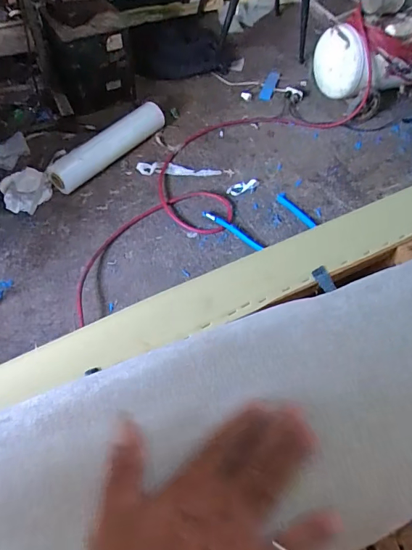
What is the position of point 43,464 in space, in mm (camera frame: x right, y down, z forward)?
(-118, 137, 299)

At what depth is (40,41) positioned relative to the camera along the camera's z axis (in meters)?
1.630

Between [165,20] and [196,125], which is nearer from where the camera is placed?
[196,125]

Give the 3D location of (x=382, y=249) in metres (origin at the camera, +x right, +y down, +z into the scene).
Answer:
(0.221, -0.031, 0.517)

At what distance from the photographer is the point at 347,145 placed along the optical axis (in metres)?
1.610

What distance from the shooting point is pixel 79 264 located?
129.1 centimetres

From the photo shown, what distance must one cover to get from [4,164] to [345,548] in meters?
1.580

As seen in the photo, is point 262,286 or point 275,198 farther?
point 275,198

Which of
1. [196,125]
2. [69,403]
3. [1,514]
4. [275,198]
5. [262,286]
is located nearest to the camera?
[1,514]

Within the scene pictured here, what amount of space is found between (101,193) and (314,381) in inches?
49.09

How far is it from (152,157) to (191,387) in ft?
4.451

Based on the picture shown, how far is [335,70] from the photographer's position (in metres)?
1.576

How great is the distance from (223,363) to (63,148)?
54.73 inches

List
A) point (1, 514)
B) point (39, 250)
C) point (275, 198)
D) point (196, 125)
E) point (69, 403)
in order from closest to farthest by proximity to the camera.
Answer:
point (1, 514)
point (69, 403)
point (39, 250)
point (275, 198)
point (196, 125)

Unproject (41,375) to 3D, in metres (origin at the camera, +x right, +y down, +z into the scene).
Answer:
(-0.167, 0.102, 0.419)

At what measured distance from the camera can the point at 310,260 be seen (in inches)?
19.36

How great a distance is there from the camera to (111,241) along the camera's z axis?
4.375 ft

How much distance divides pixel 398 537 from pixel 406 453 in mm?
302

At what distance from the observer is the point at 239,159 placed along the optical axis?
1588 millimetres

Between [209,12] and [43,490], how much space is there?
2228 mm

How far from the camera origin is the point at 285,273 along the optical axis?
48.1 centimetres

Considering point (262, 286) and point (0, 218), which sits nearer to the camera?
point (262, 286)

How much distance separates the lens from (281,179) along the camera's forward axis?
1480 millimetres
